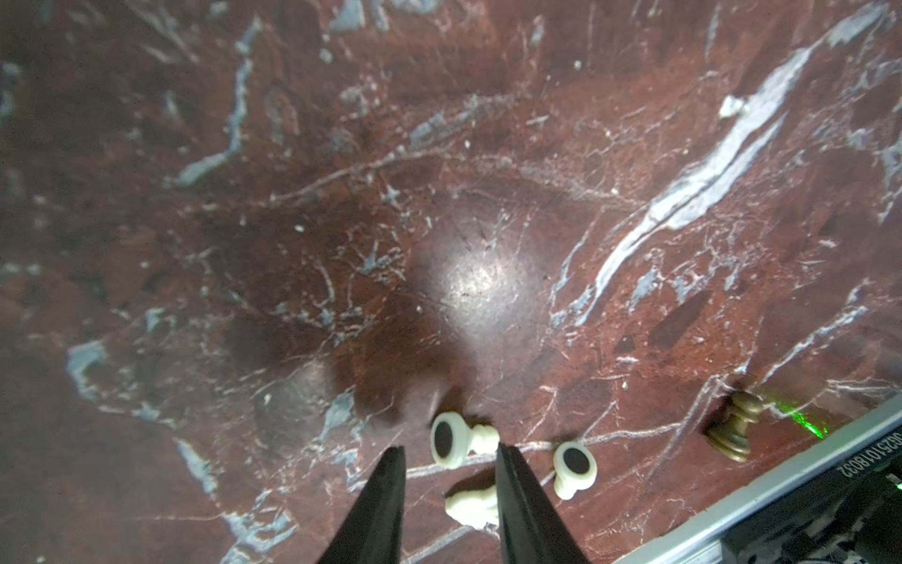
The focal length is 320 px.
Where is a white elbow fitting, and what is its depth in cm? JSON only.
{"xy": [455, 439], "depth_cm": 10.0}
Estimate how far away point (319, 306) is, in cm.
8.8
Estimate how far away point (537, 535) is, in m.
0.062
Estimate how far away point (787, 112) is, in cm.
10.1
